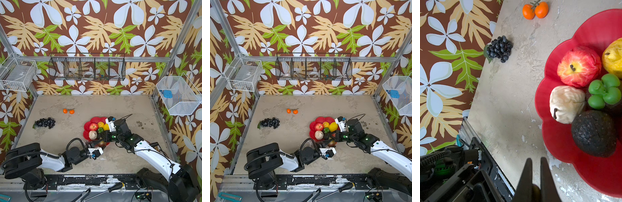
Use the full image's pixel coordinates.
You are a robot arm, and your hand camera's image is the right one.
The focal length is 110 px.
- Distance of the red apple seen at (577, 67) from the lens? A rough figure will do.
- 7 inches.
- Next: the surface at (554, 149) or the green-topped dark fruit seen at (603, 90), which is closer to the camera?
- The green-topped dark fruit seen at (603, 90).
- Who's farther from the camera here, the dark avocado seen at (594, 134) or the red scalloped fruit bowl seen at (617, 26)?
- The red scalloped fruit bowl.
